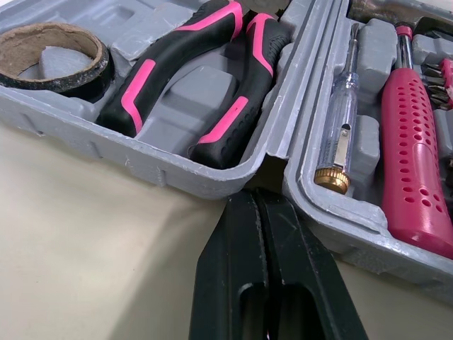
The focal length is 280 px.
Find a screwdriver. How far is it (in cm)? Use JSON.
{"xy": [414, 207], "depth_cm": 8.8}
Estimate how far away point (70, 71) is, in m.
0.107
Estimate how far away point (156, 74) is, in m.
0.107
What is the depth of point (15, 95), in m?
0.085
